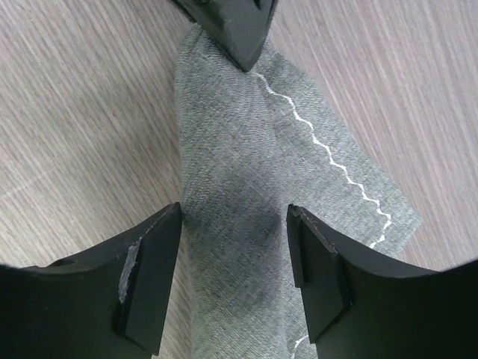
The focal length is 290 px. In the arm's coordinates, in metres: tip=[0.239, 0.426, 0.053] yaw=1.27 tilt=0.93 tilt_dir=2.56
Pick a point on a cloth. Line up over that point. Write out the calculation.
Cloth: at (266, 146)
Where the gripper would land: (233, 214)
Offset right in the image: about 0.019 m
Offset up in the image: about 0.036 m
Image right, in the arm's axes = (cos(yaw), sin(yaw)) = (cos(1.27), sin(1.27)) = (0.296, 0.955)
Image up, in the arm's axes = (-sin(yaw), cos(yaw)) = (-0.955, 0.296)
Move = offset right * image right + offset up * image up = 0.019 * (0.296, 0.955) + 0.036 * (-0.955, 0.296) = (-0.029, 0.029) m
New position = tip + move = (0.239, 0.426) + (-0.029, 0.029) = (0.210, 0.455) m
Length of the move = sqrt((-0.029)^2 + 0.029^2) = 0.041 m
Lined up to begin with (within 0.02 m)? 0.041 >= 0.02, so no
